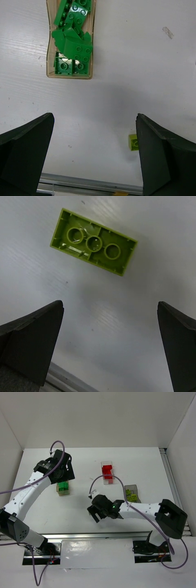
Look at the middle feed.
- How far must you still advance to be level with the lime brick at [93, 247] (millimetres)? Just the number.
= 35
- Identify whether the lime brick at [93, 247] is left or right of the gripper in the image.
= left
